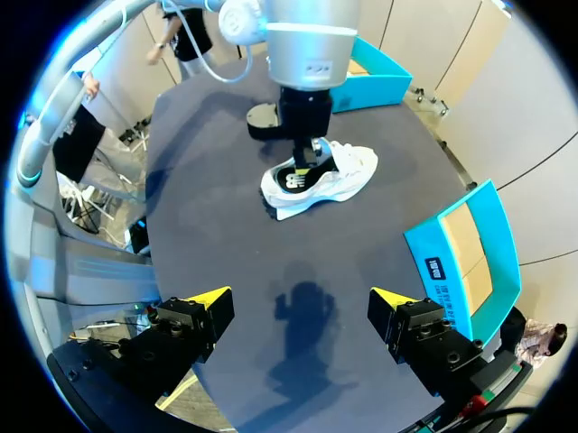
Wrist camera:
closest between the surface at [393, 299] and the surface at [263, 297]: The surface at [393, 299]
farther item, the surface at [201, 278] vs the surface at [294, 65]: The surface at [201, 278]
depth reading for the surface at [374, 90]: 18.0 inches
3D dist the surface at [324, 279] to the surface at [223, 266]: 9.1 inches
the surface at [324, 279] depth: 15.7 inches
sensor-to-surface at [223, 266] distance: 15.9 inches
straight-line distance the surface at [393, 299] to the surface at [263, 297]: 13.7 inches
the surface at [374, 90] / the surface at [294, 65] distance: 18.2 inches
